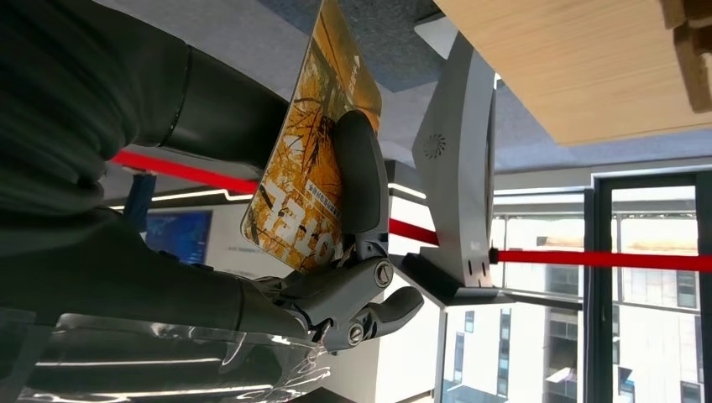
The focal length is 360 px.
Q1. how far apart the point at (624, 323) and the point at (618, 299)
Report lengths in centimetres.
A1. about 16.9 centimetres

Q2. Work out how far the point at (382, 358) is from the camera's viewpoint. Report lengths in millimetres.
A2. about 2898 millimetres

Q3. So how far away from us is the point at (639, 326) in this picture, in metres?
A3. about 2.500 metres

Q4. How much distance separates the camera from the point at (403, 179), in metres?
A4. about 3.053 metres

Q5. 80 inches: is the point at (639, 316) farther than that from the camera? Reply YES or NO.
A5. YES

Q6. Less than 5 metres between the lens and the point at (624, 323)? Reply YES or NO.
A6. YES

